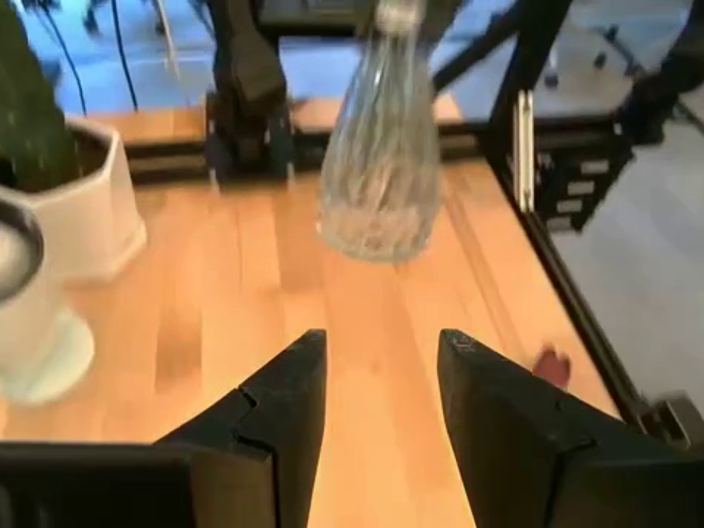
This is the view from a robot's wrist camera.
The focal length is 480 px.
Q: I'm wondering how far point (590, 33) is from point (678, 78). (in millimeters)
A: roughly 2745 mm
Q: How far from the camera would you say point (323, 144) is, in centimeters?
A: roughly 71.0 cm
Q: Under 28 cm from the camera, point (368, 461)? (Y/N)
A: N
